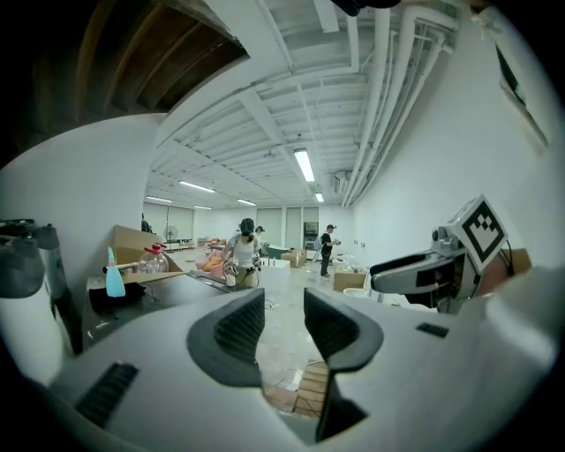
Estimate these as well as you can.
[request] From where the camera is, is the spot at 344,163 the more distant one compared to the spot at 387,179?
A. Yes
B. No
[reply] A.
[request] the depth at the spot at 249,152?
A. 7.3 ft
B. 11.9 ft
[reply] A.
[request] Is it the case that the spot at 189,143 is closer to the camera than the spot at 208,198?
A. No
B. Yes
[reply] B.
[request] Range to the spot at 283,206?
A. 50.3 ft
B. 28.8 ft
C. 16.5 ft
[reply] C.
